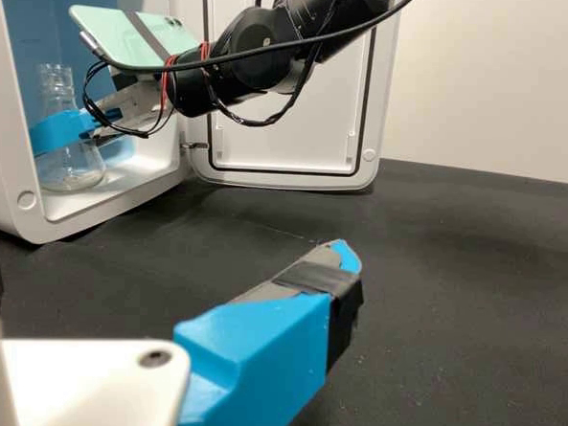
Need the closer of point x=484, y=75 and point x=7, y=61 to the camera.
point x=7, y=61

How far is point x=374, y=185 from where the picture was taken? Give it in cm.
61.0

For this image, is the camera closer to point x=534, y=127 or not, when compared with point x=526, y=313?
No

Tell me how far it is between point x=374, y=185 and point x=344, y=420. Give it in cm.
41.1

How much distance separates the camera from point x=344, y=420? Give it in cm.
24.0

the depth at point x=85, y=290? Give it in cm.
32.1

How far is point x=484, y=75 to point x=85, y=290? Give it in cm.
63.4

